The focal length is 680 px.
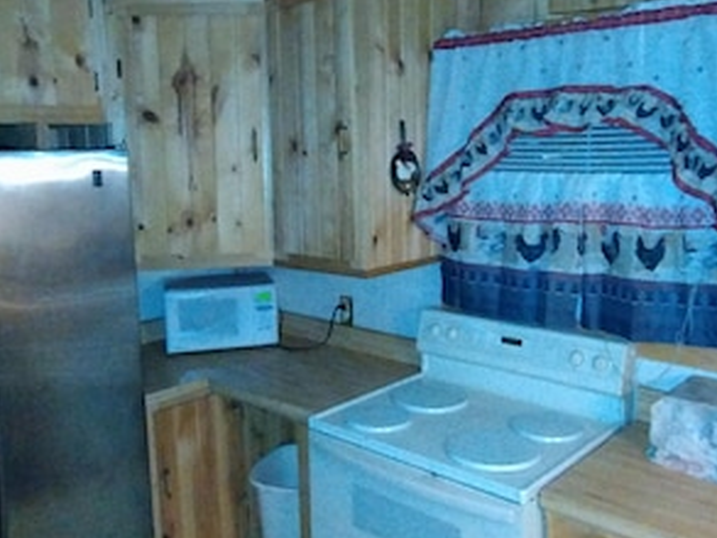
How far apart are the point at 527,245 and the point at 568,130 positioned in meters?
0.37

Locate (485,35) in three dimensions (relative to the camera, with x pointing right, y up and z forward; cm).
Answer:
(40, 73, 215)

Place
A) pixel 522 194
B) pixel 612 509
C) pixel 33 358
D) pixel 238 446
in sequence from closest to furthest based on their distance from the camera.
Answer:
pixel 612 509 < pixel 33 358 < pixel 522 194 < pixel 238 446

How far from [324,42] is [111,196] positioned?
849mm

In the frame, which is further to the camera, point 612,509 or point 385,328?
point 385,328

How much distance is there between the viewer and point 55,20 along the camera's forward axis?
2094mm

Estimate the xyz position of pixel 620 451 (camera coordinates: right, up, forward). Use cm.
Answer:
(69, -48, 182)

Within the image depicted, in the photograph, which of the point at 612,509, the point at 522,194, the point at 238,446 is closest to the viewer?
the point at 612,509

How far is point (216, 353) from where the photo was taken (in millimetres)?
2729

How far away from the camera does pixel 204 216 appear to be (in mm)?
2473

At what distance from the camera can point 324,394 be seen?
7.43 feet

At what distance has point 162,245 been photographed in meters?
2.47

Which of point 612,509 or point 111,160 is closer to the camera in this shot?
point 612,509

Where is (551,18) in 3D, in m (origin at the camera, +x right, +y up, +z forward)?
(0.58, 0.75, 2.05)

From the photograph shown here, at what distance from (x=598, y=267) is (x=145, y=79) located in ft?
5.33

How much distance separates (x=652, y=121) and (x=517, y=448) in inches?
37.3

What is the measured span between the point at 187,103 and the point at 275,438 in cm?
134

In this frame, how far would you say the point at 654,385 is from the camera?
197cm

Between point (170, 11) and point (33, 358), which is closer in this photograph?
point (33, 358)

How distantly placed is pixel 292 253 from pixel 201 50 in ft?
2.55

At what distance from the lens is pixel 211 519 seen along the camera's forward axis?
2.55 m

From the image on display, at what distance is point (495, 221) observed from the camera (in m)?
2.20

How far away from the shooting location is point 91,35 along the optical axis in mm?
2175
